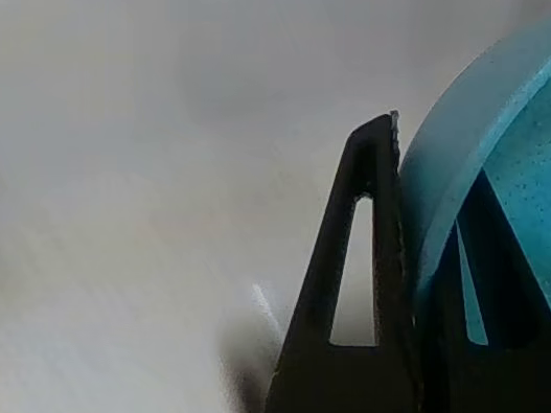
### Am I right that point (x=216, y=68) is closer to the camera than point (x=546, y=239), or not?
No.

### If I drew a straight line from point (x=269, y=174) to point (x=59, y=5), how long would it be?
17.1cm.

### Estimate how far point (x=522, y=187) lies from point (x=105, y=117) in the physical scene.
32.0cm.

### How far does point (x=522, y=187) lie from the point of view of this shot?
15.8cm.

